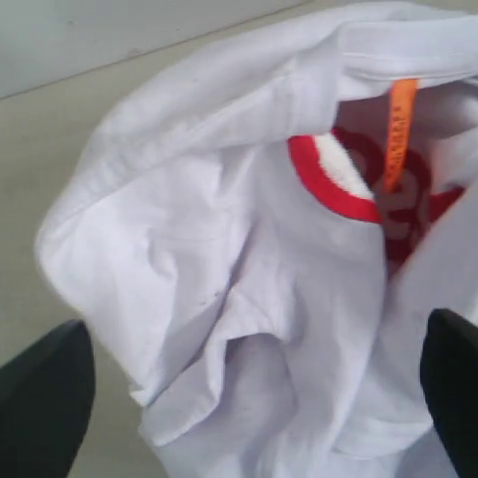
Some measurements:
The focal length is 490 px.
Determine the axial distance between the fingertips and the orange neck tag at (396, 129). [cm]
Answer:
14 centimetres in the pointing direction.
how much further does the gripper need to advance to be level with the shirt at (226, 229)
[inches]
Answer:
Around 5 inches to go.
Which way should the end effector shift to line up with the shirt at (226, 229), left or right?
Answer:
Pretty sure it's left.
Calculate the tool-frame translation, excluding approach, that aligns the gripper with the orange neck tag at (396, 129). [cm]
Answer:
Move 7 centimetres to the right and 3 centimetres up.
